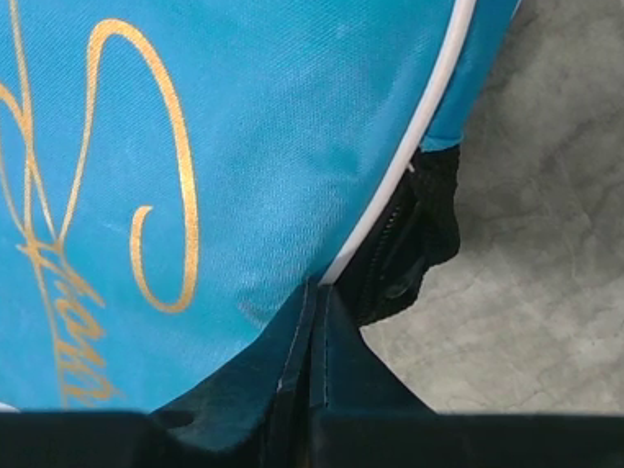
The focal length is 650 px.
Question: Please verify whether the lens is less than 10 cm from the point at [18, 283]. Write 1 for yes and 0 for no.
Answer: 0

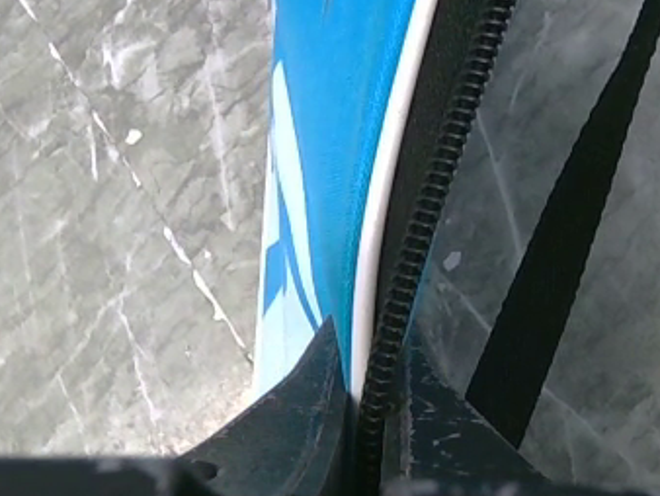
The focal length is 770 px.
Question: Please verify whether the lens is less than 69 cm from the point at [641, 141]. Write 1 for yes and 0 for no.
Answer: 1

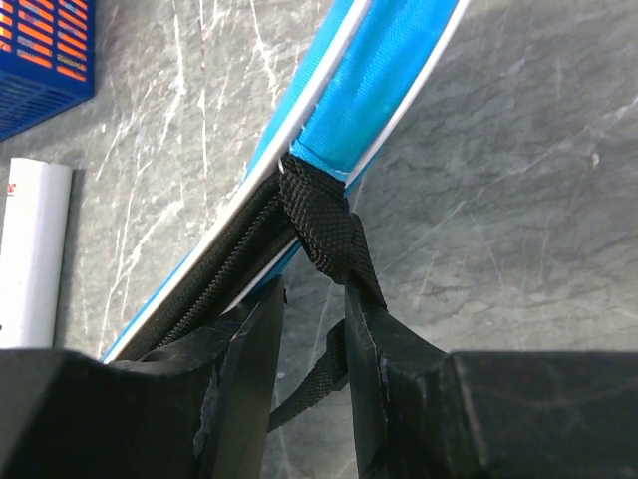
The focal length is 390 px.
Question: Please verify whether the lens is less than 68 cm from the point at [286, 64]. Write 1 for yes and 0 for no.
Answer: 1

